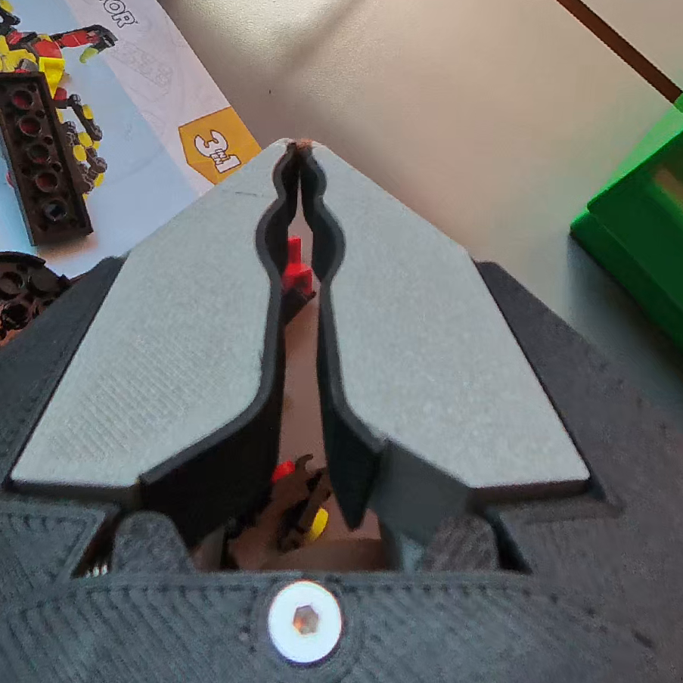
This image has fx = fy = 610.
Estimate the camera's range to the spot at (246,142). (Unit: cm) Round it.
19 cm
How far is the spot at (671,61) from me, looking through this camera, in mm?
347 mm
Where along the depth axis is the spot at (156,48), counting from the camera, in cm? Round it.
19 cm
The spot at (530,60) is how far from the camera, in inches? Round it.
11 in
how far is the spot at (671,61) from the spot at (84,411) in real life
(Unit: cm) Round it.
40 cm
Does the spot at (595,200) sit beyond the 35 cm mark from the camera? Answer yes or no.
no
